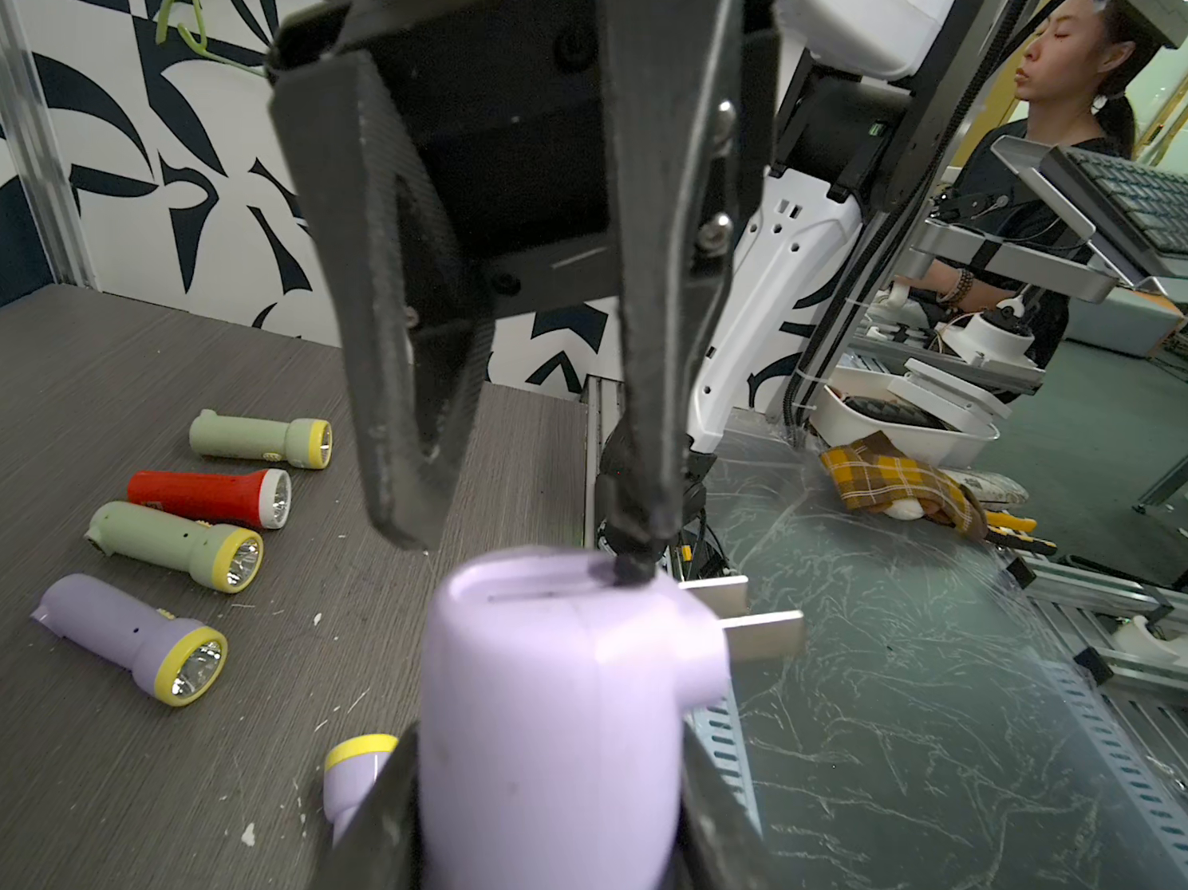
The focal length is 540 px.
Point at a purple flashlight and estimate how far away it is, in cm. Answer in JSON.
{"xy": [169, 649], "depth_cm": 33.4}
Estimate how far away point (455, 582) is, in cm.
7.3
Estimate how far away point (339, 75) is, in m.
0.091
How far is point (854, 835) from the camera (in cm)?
37.7
